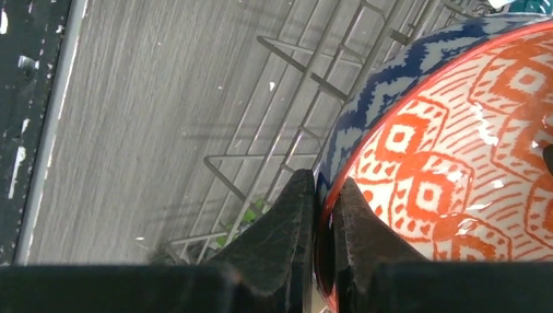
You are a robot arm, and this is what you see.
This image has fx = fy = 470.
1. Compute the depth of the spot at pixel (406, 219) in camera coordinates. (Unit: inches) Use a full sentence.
The spot at pixel (406, 219) lies at roughly 7.1 inches from the camera.
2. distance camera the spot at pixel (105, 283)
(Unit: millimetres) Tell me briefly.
The spot at pixel (105, 283) sits 36 millimetres from the camera.
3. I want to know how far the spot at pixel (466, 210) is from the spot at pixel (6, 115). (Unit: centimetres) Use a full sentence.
The 3D distance between the spot at pixel (466, 210) and the spot at pixel (6, 115) comes to 27.2 centimetres.
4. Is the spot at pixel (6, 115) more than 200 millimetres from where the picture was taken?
Yes
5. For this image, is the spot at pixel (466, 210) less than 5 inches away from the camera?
No
